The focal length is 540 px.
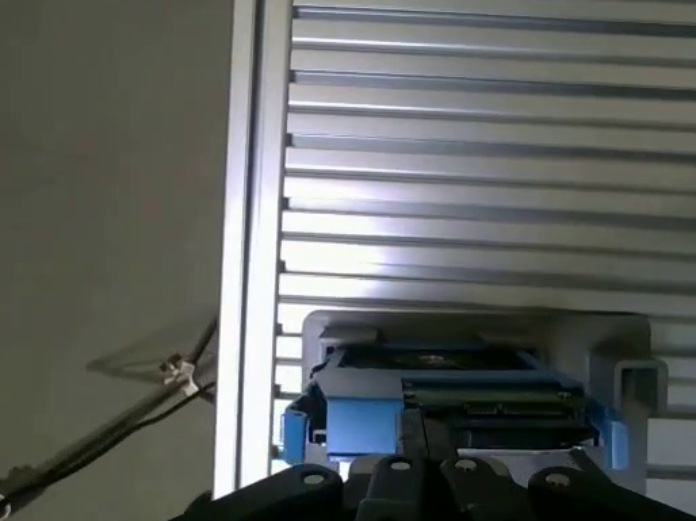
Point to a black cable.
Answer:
(83, 445)

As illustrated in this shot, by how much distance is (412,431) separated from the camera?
0.146 metres

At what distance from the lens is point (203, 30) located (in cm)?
120.4

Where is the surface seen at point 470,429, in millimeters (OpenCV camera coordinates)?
(42, 58, 181)

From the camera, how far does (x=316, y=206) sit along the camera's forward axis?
34.6cm

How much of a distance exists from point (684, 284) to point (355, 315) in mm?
210

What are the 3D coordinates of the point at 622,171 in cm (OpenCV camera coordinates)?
(17.3, -5.6, 32.9)

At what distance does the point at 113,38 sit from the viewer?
48.34 inches

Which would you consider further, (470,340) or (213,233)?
(213,233)

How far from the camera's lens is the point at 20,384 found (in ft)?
4.045

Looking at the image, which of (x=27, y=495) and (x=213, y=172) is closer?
(x=27, y=495)

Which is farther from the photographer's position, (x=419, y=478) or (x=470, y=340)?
(x=470, y=340)

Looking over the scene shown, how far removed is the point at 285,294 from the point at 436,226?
10.6cm

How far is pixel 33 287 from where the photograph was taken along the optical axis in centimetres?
123.1

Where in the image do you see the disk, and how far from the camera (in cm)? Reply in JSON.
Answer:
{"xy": [447, 376], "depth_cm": 20.5}

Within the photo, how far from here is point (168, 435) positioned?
3.957ft

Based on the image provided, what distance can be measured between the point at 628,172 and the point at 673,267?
0.067m

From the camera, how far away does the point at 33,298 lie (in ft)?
4.039

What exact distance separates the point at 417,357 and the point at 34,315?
1.204m
